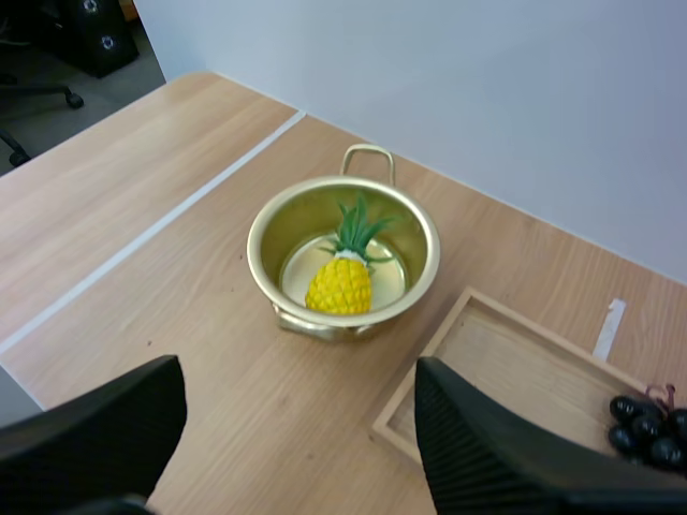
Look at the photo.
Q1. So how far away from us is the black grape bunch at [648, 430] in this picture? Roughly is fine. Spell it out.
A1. Two hundred ninety-one millimetres

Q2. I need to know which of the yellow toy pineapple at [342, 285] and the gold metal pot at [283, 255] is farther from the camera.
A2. The gold metal pot

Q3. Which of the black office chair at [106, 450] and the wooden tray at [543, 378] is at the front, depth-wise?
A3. The black office chair

